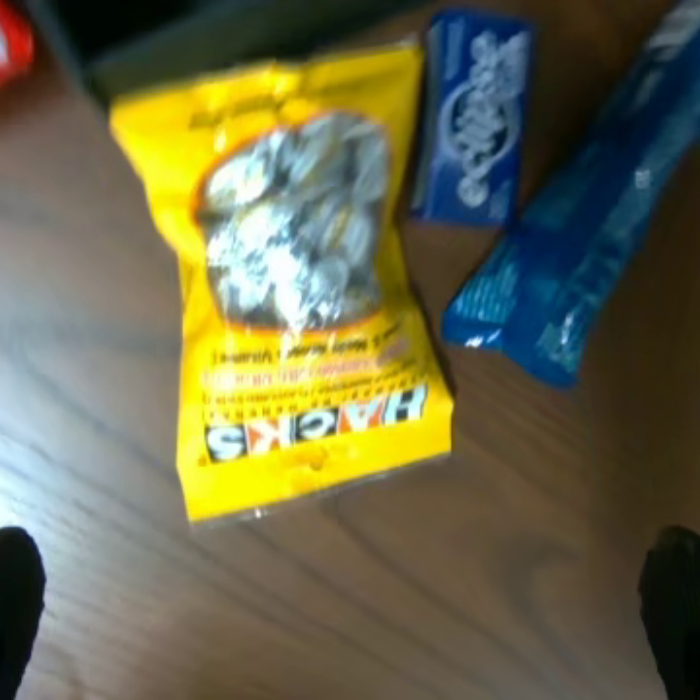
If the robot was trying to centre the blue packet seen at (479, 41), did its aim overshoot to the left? yes
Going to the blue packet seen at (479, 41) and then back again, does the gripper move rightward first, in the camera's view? yes
